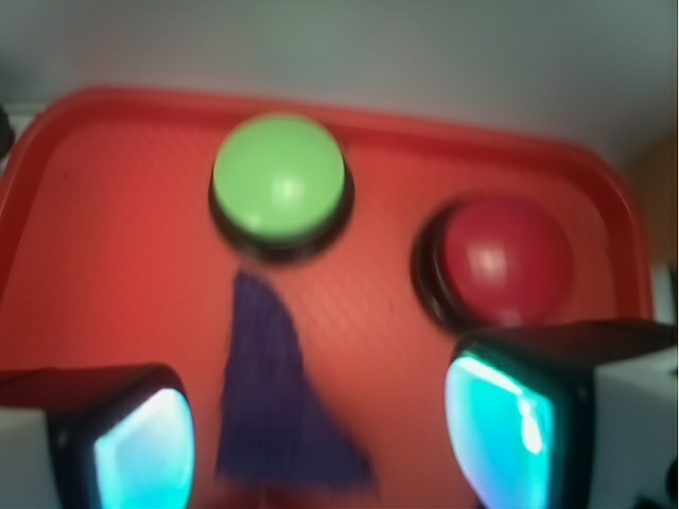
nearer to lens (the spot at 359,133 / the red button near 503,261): The red button near 503,261
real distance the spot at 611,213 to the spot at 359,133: 0.169 meters
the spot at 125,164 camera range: 0.224 meters
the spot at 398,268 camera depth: 0.204 meters
